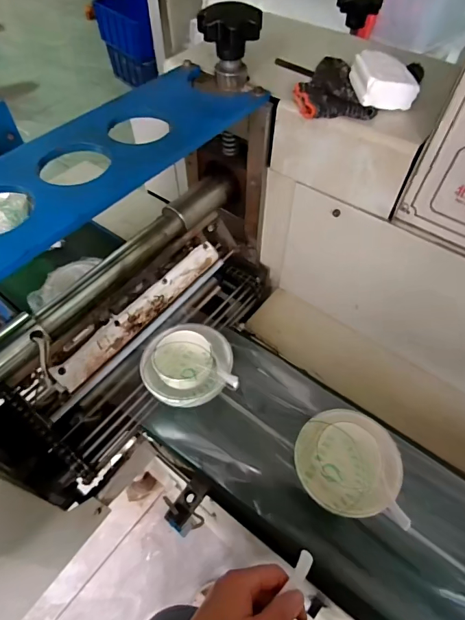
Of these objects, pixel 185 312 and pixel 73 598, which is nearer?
pixel 185 312

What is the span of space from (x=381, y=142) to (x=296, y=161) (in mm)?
115

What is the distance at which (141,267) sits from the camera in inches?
20.23

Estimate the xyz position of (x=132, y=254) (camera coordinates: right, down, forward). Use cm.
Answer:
(-13.1, -7.3, 50.4)

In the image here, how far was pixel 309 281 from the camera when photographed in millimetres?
644

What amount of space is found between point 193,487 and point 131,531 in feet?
2.73

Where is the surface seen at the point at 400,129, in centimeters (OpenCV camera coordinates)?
(18.5, -19.9, 42.8)

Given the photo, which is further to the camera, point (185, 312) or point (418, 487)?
point (185, 312)

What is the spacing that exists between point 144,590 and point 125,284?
103.6 centimetres

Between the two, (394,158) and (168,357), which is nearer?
(394,158)

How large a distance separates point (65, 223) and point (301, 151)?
0.30 metres

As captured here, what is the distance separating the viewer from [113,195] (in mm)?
363

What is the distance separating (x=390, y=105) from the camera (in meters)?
0.44

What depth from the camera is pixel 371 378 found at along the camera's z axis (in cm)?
59.4

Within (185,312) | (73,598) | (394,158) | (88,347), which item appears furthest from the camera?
(73,598)

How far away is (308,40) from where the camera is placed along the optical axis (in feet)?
1.89

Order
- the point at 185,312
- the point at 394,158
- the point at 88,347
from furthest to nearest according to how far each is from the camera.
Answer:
the point at 185,312
the point at 88,347
the point at 394,158

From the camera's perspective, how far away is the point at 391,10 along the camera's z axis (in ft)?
6.58

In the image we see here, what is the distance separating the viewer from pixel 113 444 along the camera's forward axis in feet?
1.67

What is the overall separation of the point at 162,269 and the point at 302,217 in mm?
214

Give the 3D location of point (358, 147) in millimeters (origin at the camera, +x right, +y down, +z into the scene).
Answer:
(144, -185, 443)

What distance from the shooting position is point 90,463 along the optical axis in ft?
1.62

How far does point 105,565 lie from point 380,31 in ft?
8.85
